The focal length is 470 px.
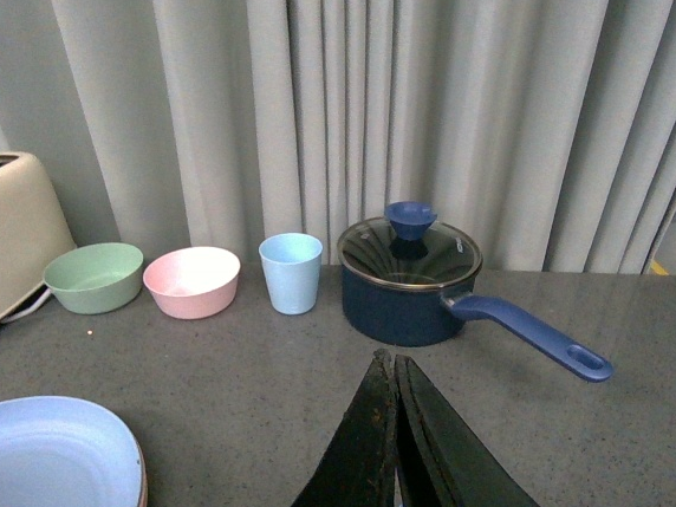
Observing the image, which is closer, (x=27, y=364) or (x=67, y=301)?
(x=27, y=364)

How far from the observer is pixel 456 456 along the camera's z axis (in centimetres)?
6.8

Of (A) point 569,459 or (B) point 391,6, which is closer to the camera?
(A) point 569,459

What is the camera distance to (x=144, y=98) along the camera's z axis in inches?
24.52

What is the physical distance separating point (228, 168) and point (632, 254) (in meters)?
0.59

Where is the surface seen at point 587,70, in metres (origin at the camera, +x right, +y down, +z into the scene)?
(0.283, -0.208, 0.531)

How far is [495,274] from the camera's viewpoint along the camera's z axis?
2.282ft

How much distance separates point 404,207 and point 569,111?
0.747 feet

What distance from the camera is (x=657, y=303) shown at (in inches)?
24.61

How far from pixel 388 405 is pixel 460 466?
0.057 ft

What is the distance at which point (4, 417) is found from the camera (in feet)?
1.33

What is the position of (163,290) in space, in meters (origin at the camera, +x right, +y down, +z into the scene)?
(-0.226, 0.048, 0.612)

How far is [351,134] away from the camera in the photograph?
0.61m

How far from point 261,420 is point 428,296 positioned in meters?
0.21

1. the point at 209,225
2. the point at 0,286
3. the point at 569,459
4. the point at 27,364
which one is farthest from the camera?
the point at 209,225

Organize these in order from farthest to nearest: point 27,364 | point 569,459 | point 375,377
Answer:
point 27,364 → point 569,459 → point 375,377

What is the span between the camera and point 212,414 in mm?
449

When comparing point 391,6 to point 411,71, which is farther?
point 411,71

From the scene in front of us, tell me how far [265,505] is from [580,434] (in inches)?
11.56

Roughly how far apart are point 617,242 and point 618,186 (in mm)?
89

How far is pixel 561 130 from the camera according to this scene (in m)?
0.57

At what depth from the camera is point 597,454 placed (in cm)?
41.2

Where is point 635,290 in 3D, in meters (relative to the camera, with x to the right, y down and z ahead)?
(0.420, 0.052, 0.655)
